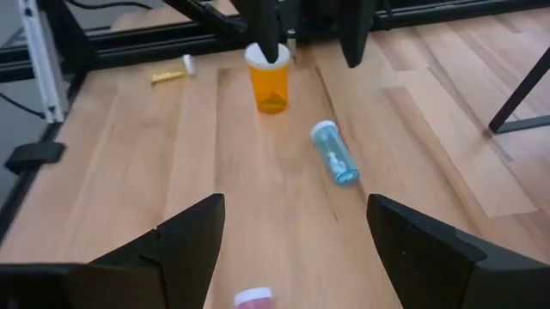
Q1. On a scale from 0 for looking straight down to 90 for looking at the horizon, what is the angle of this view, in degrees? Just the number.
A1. 38

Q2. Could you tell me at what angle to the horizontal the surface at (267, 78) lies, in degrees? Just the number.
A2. 87

